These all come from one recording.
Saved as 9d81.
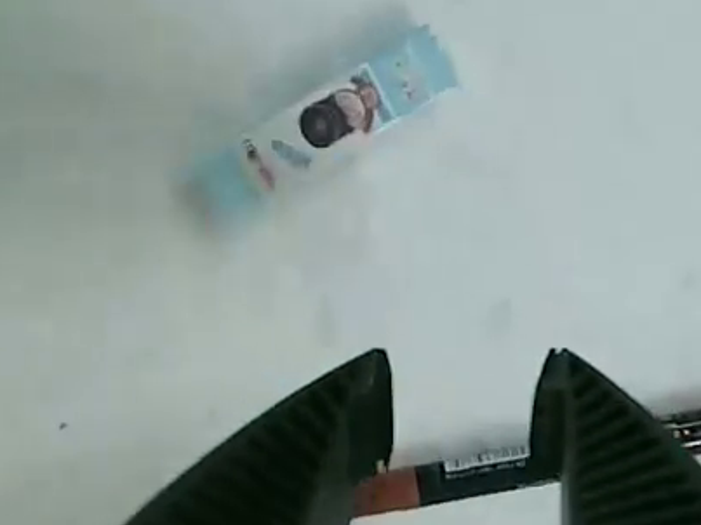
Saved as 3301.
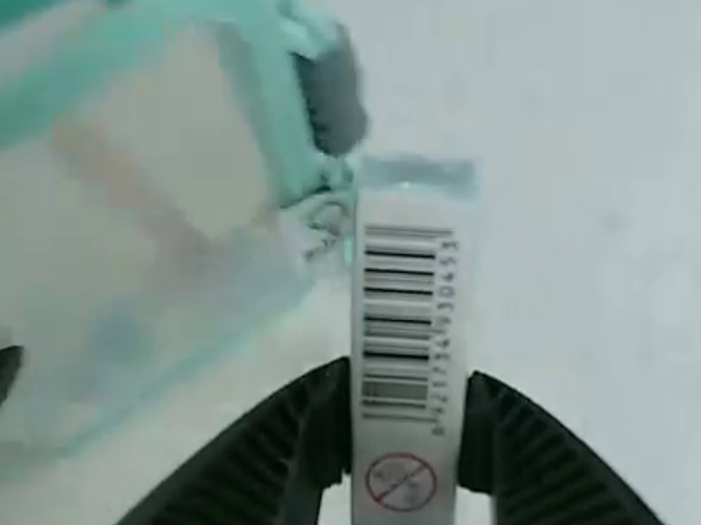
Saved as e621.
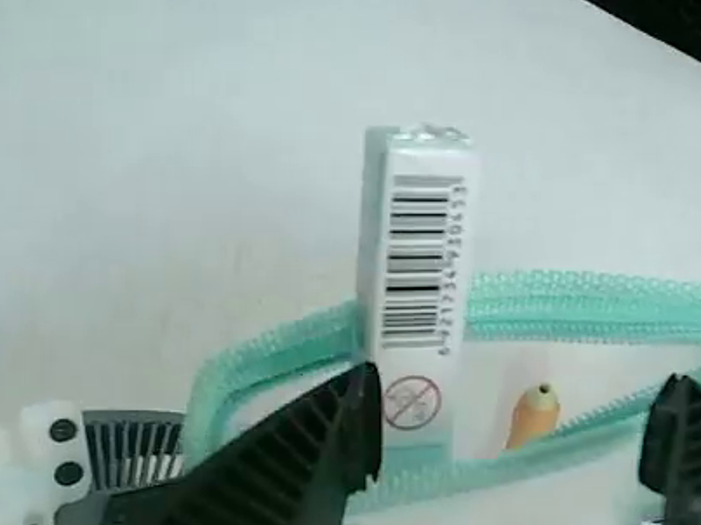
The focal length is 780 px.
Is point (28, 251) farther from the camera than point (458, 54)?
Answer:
no
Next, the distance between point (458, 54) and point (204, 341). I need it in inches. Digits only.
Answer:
8.3
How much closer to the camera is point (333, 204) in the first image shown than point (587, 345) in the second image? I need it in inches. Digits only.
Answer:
3.6
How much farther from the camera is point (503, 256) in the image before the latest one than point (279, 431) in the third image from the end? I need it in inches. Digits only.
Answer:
7.6
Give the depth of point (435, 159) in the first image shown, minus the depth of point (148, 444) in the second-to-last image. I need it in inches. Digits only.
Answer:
-3.9
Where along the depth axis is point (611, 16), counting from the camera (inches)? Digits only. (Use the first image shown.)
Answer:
7.9
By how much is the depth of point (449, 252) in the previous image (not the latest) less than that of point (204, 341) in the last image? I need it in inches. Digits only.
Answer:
9.3
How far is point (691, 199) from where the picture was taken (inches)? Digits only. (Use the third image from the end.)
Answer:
8.3
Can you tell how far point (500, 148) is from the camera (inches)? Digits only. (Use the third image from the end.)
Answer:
8.1
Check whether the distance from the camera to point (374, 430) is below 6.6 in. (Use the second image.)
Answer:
yes
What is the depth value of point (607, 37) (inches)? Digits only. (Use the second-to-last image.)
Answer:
12.8
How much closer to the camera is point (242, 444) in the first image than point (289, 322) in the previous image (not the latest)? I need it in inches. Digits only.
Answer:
7.8
